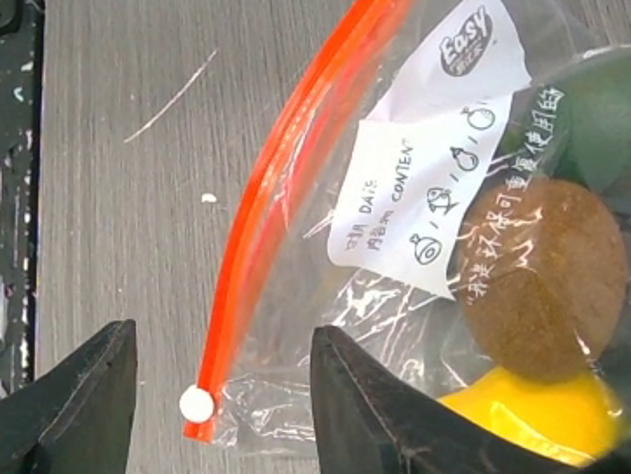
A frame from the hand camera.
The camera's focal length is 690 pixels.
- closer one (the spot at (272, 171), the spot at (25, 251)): spot at (272, 171)
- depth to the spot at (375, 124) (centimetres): 25.5
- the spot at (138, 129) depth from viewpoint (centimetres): 41.2
